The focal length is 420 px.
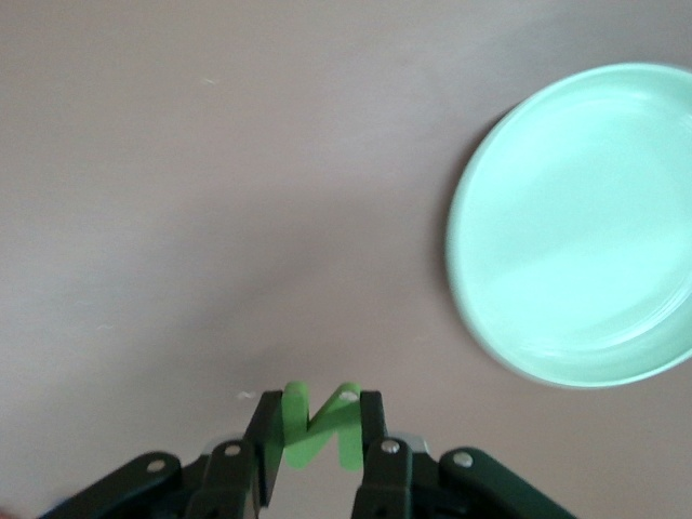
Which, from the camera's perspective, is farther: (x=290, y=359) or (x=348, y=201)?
(x=290, y=359)

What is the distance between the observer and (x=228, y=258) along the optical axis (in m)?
0.280

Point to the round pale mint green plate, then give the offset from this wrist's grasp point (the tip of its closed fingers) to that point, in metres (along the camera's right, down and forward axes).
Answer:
(577, 226), offset (0.163, -0.083, 0.113)

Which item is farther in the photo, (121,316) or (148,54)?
(121,316)

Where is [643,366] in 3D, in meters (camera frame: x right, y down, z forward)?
(0.201, 0.071, 0.282)

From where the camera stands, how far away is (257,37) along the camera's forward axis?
252 mm

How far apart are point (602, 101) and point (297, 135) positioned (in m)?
0.191

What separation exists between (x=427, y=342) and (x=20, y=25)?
323mm

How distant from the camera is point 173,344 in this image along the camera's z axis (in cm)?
29.1

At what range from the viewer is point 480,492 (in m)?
0.096

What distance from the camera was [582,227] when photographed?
0.277m

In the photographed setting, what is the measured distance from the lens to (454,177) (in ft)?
0.891

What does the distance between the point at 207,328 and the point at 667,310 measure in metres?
0.319

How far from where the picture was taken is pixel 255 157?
266mm

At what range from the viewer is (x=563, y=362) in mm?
286

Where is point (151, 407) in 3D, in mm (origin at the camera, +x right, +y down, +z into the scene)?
(-142, 106, 301)

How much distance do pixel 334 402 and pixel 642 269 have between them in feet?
0.799

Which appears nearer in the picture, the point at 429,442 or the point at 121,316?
the point at 121,316
